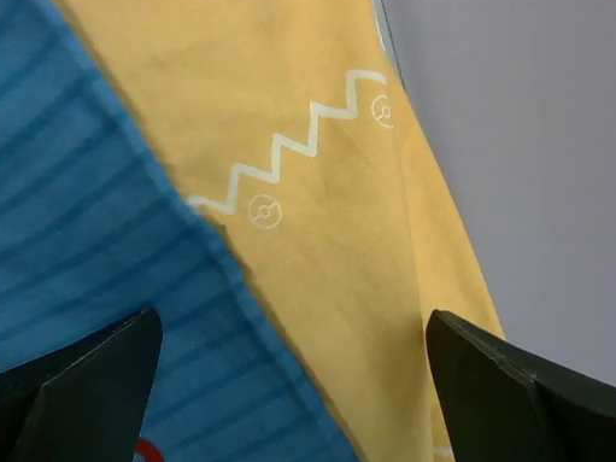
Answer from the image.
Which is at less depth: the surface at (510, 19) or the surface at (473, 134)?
the surface at (510, 19)
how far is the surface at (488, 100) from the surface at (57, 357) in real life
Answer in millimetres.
565 mm
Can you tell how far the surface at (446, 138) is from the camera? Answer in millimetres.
624 mm
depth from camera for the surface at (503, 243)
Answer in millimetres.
618 mm
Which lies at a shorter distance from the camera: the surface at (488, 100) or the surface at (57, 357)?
the surface at (57, 357)
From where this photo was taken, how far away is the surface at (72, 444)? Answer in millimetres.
89 mm
